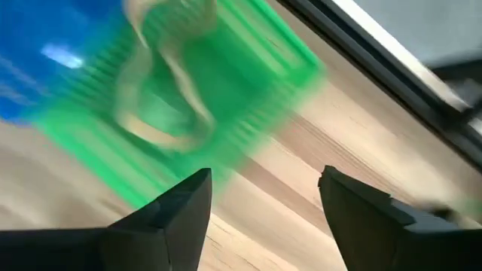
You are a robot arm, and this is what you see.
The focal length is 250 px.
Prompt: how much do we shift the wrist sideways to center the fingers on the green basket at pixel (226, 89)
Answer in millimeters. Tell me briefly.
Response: Best guess: 27 millimetres to the left.

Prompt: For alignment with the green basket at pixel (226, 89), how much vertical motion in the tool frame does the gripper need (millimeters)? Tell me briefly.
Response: It's 20 millimetres up.

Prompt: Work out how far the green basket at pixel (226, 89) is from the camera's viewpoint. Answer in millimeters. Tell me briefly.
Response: Somewhere near 210 millimetres.

